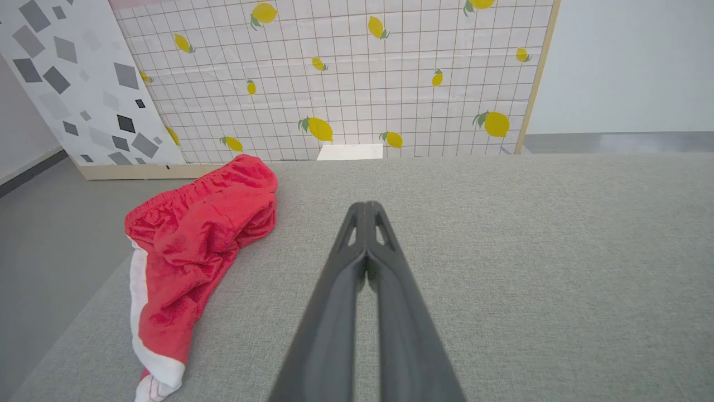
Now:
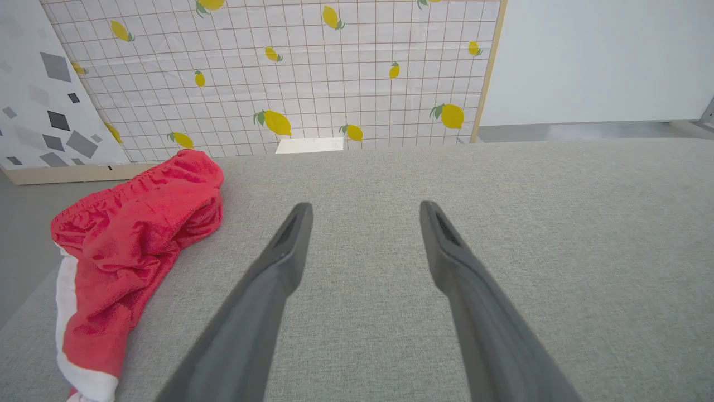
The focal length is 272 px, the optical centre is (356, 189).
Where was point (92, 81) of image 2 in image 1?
[156, 89]
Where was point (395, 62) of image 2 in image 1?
[438, 70]
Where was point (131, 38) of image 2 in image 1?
[192, 49]
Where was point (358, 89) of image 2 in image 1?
[400, 96]
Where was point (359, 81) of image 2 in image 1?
[401, 88]
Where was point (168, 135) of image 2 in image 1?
[221, 139]
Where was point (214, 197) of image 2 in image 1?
[271, 202]
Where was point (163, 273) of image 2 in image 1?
[224, 270]
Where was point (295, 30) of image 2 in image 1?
[341, 41]
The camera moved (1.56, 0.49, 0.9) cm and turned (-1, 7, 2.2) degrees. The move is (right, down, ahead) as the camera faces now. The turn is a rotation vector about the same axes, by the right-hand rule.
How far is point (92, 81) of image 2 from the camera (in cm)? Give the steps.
In image 1: (156, 89)
Lens distortion: too large to triangulate
Depth by eye ≈ 80.8 cm
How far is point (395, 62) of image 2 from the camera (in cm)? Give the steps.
In image 1: (438, 70)
Lens distortion: small
With the camera's turn undone = (438, 70) rotated by (1, -7, -2.2) degrees = (399, 65)
Parallax in x = 399 - 395 = 4 px, too small to triangulate
Depth by eye ≈ 81.6 cm
